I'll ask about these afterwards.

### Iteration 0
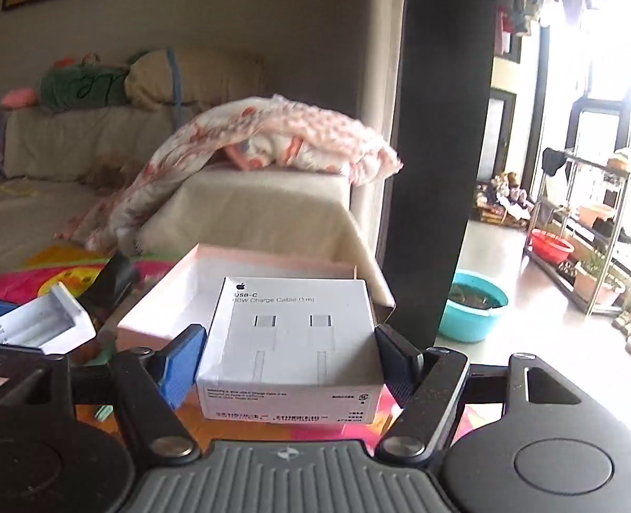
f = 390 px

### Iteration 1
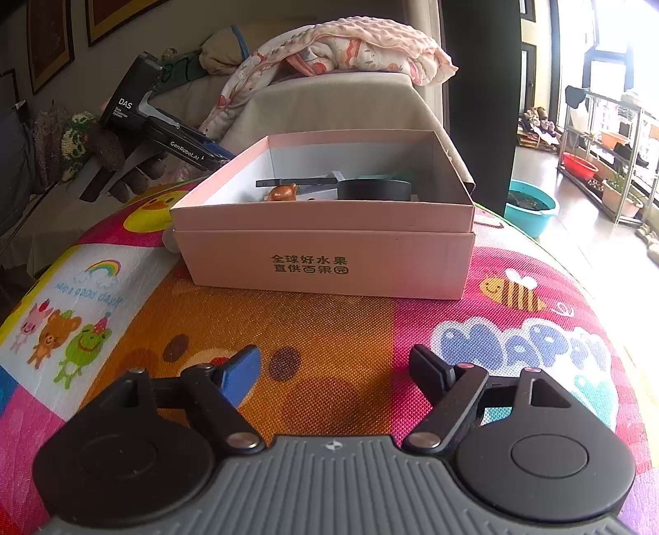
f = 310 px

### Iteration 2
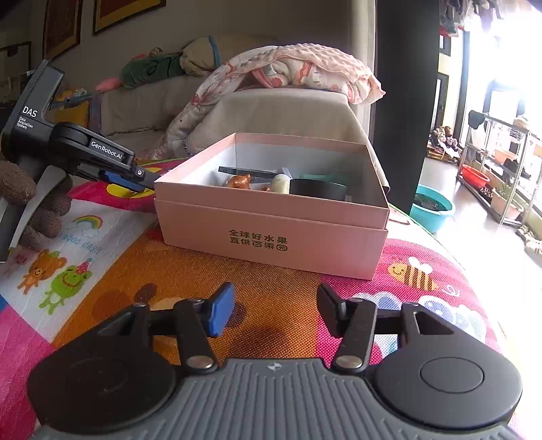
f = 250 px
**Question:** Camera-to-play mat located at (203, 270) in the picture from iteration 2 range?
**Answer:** 0.21m

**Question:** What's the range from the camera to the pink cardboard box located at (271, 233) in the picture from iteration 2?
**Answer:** 0.20m

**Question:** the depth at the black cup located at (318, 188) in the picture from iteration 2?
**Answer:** 0.19m

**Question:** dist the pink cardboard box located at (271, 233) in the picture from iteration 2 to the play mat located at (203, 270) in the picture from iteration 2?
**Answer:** 0.07m

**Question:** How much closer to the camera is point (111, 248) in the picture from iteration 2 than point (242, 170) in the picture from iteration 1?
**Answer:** 0.05m

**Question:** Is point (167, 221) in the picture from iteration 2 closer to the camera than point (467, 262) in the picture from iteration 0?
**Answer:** yes

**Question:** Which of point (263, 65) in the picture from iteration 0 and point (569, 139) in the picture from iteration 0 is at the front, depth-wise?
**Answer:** point (263, 65) in the picture from iteration 0

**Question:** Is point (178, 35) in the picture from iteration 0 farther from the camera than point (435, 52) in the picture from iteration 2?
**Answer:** yes

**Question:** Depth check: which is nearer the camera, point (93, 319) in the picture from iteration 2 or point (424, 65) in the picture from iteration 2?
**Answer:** point (93, 319) in the picture from iteration 2

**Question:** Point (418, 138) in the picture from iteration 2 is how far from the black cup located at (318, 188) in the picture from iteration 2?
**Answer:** 0.92m

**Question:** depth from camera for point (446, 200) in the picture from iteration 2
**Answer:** 1.24m

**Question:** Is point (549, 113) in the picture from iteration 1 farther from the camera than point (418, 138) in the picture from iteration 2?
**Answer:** yes

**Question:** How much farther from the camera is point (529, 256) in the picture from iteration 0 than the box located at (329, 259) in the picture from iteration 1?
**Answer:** 2.27m

